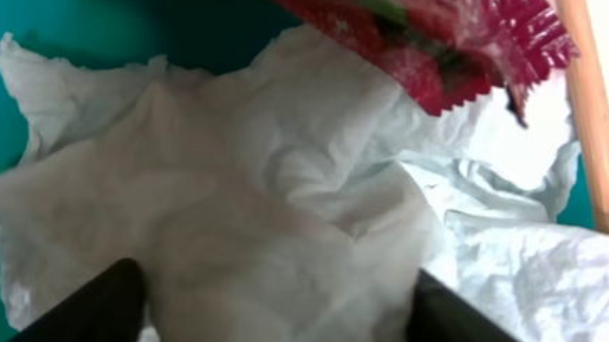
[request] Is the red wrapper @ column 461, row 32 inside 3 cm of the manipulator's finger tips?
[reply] No
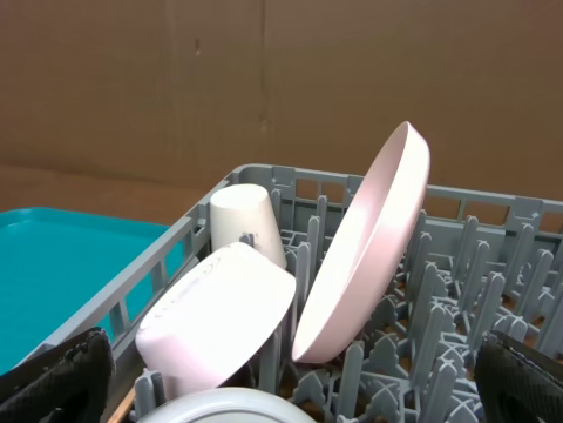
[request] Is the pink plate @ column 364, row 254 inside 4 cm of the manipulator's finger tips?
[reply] No
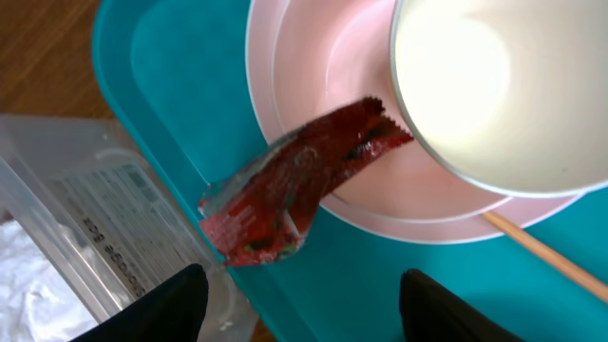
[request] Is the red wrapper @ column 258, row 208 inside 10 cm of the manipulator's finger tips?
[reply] Yes
